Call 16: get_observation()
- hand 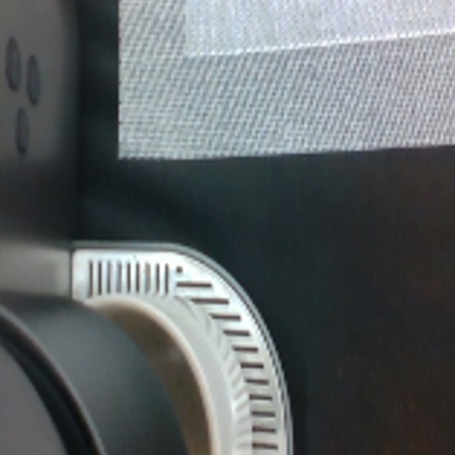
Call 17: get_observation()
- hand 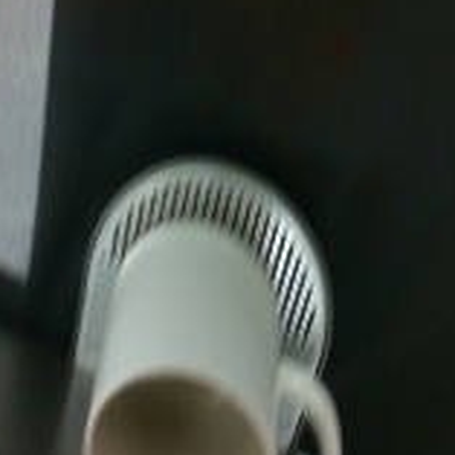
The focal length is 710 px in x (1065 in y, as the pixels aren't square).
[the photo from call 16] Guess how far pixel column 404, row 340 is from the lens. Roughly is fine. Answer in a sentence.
The camera sees pixel column 404, row 340 at a depth of 399 millimetres.

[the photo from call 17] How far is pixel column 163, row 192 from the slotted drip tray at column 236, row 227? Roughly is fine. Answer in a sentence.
The slotted drip tray at column 236, row 227 lies at a distance from pixel column 163, row 192 of about 43 millimetres.

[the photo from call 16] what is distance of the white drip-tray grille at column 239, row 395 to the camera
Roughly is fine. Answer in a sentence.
The depth at the white drip-tray grille at column 239, row 395 is 377 millimetres.

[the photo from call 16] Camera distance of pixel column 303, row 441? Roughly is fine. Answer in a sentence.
The distance from the camera to pixel column 303, row 441 comes out to 403 millimetres.

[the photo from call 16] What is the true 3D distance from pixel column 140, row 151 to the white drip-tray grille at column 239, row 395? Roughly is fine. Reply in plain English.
Straight-line distance, pixel column 140, row 151 to the white drip-tray grille at column 239, row 395: 119 millimetres.

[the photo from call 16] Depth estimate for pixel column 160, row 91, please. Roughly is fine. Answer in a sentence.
The camera is separated from pixel column 160, row 91 by 430 millimetres.

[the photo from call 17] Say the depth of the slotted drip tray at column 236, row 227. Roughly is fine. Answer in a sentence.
Looking through the camera, the slotted drip tray at column 236, row 227 is about 400 millimetres away.

